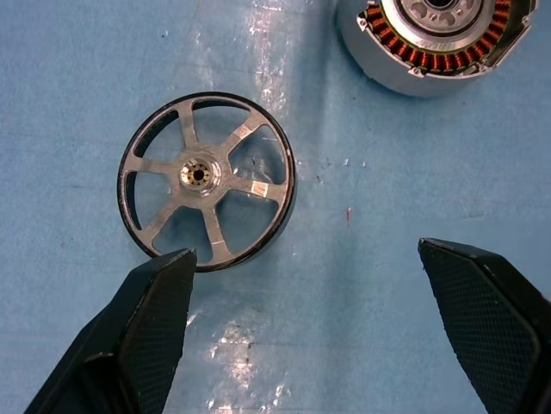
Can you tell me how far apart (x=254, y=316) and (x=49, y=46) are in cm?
16.9

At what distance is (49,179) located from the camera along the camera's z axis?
162 mm

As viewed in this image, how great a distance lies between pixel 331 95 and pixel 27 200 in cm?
16.0

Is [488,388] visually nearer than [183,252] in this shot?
Yes

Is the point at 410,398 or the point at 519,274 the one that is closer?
the point at 519,274

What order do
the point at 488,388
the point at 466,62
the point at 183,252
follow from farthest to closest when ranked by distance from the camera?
the point at 466,62 > the point at 183,252 > the point at 488,388

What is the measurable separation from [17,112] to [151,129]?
6.8 cm

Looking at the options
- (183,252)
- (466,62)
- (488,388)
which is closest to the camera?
(488,388)

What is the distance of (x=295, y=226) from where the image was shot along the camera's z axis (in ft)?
0.571

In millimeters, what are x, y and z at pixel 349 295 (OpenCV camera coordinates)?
(37, 44, 175)

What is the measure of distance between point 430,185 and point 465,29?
0.242 ft

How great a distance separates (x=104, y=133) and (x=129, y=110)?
0.017m

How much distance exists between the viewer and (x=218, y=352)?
16.9cm

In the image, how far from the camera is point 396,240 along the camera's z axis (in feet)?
0.580

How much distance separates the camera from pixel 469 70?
0.507ft

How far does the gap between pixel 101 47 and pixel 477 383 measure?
20.3 cm

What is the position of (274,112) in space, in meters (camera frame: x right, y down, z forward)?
(-0.002, -0.050, 0.176)

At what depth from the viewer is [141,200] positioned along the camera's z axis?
6.62 inches

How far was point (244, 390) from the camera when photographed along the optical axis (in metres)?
0.169

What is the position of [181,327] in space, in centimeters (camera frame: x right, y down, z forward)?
(-2.5, 3.1, 8.8)

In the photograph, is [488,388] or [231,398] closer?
[488,388]

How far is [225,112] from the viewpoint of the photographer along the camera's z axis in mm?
174

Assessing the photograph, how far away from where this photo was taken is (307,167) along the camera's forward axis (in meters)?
0.177
